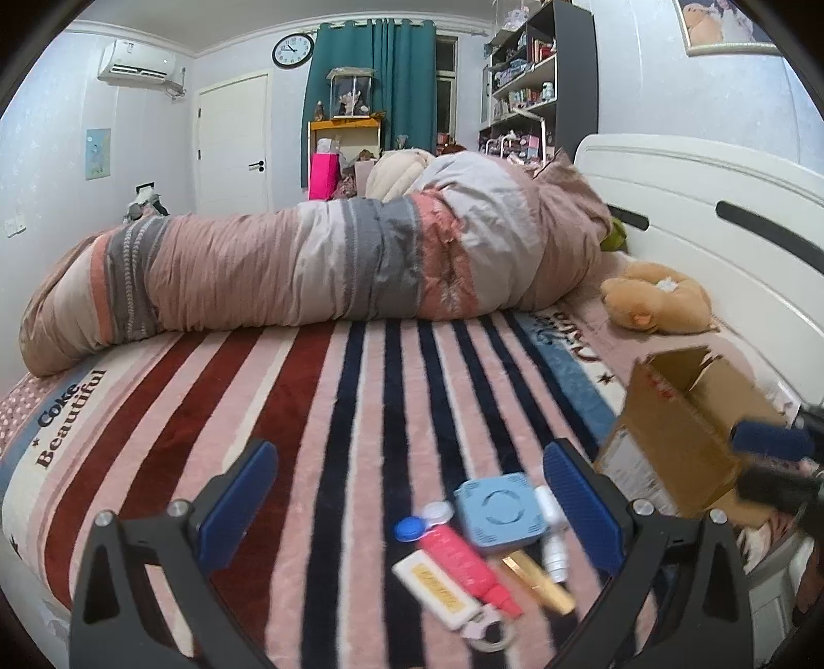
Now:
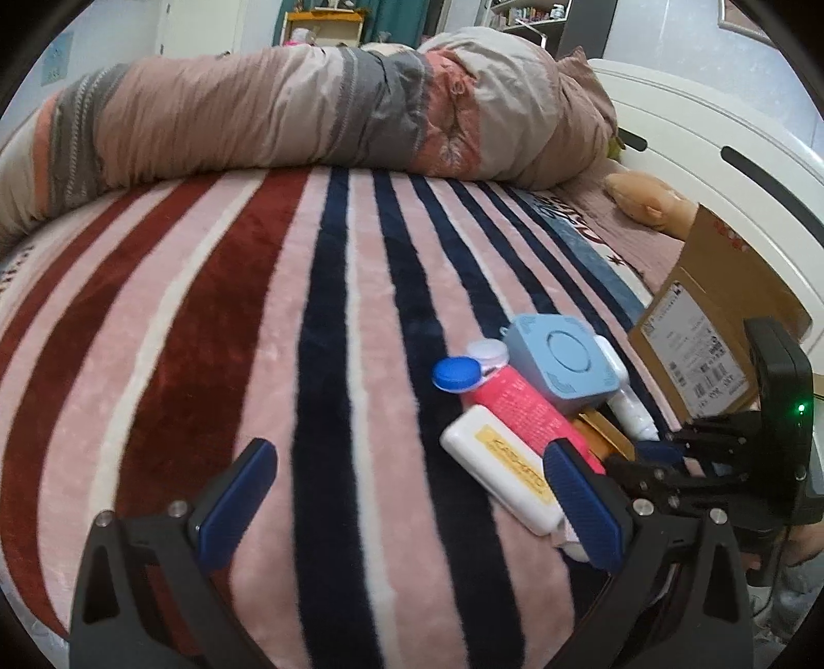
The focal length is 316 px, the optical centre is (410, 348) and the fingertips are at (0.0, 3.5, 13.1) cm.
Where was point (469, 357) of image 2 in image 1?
[420, 518]
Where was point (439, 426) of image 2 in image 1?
[395, 559]
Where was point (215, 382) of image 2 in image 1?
[262, 525]
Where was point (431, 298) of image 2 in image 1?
[408, 467]
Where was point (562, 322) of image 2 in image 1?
[505, 482]
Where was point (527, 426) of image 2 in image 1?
[449, 565]
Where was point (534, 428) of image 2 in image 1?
[453, 566]
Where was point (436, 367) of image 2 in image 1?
[398, 524]
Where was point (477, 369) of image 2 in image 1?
[422, 527]
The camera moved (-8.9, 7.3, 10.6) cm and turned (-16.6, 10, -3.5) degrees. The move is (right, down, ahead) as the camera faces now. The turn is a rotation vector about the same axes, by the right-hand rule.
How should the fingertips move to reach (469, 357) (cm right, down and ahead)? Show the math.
Same point in image 1: (420, 518)
Lens distortion: large, but it mostly cancels out here
Without the rotation = (420, 518) rotated by (16.6, -10, 3.5) degrees = (359, 413)
Disparity in x = 359 - 469 = -110 px
Pixels from centre = 359 - 410 = -51 px
Depth = (focal length * move right - pixels from centre * move ahead) / disparity = (316 * (-8.9) - (-51) * 10.6) / (-110) = (-2812.4 - (-540.6)) / (-110) = -2271.8 / (-110) = 20.7 cm
Right of the camera = (x - centre x) * depth / focal length = (469 - 410) * 20.7 / 316 = 3.9 cm
Down from the camera = (y - centre y) * depth / focal length = (357 - 348) * 20.7 / 316 = 0.6 cm
Offset = (right, down, depth) - fingertips = (3.9, 0.6, 20.7) - (0.0, 3.5, 13.1) = (3.9, -2.9, 7.6) cm
Between the fingers? no
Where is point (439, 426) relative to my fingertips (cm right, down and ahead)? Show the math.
Same point in image 1: (395, 559)
Lens distortion: large, but it mostly cancels out here
Without the rotation = (395, 559) rotated by (16.6, -10, 3.5) degrees = (335, 446)
Disparity in x = 335 - 439 = -104 px
Pixels from centre = 335 - 410 = -75 px
Depth = (focal length * move right - pixels from centre * move ahead) / disparity = (316 * (-8.9) - (-75) * 10.6) / (-104) = (-2812.4 - (-795)) / (-104) = -2017.4 / (-104) = 19.4 cm
Right of the camera = (x - centre x) * depth / focal length = (439 - 410) * 19.4 / 316 = 1.8 cm
Down from the camera = (y - centre y) * depth / focal length = (426 - 348) * 19.4 / 316 = 4.8 cm
Offset = (right, down, depth) - fingertips = (1.8, 4.8, 19.4) - (0.0, 3.5, 13.1) = (1.8, 1.3, 6.3) cm
Between the fingers? no
